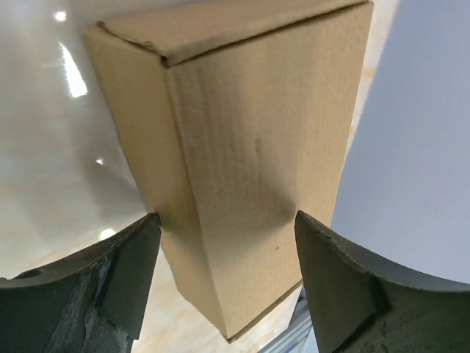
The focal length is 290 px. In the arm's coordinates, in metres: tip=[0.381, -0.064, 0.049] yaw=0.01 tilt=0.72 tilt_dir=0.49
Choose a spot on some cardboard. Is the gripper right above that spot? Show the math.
Cardboard: pixel (230, 95)
Spot straight below the gripper: (227, 218)
Offset right in the picture ≈ -0.014 m
Offset up in the picture ≈ 0.071 m
Picture right, in the arm's axes = (cos(yaw), sin(yaw)) = (cos(0.01), sin(0.01)) = (1.000, 0.010)
Picture up, in the arm's axes = (-sin(yaw), cos(yaw)) = (-0.010, 1.000)
Move = offset right × picture right + offset up × picture up = -0.014 × (1.000, 0.010) + 0.071 × (-0.010, 1.000) = (-0.015, 0.071) m
Goal = tip + move = (0.381, -0.064) + (-0.015, 0.071) = (0.366, 0.007) m
Length of the move = √((-0.015)² + 0.071²) = 0.073 m
Lined up (within 0.02 m)? 0.073 ≥ 0.02, so no
